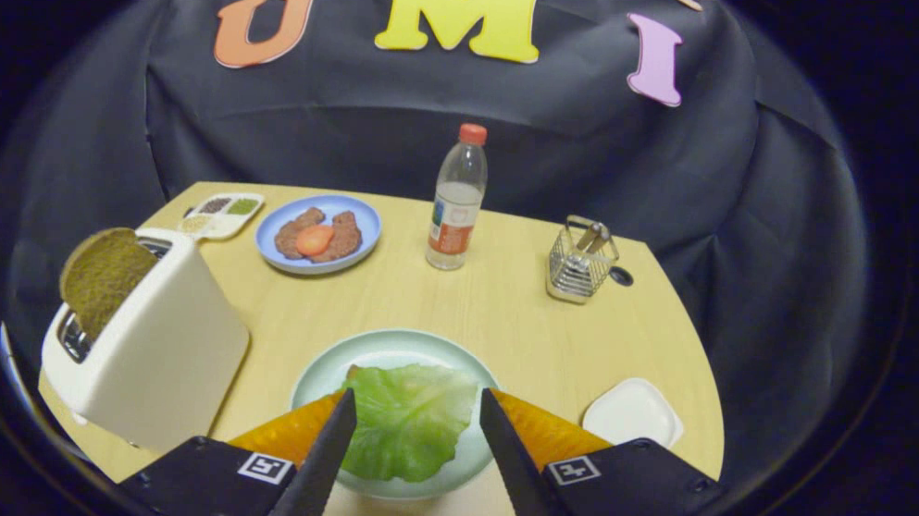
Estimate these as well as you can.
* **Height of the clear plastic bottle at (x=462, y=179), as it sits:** 23.0 cm
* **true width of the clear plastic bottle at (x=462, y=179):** 5.9 cm
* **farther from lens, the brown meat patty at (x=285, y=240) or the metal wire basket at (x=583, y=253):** The brown meat patty
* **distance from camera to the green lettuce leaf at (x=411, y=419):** 23.3 cm
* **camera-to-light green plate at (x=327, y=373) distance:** 27.5 cm
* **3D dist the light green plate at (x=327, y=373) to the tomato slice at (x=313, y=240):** 23.3 cm
